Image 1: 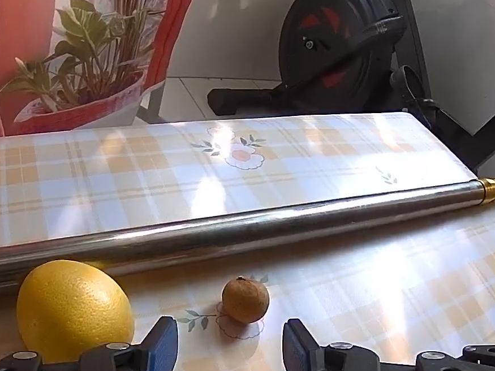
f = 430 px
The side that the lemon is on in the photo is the left.
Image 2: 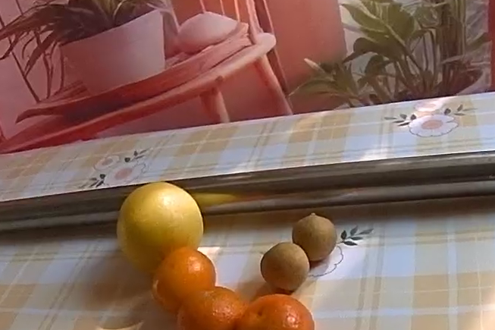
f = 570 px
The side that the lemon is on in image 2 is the left.
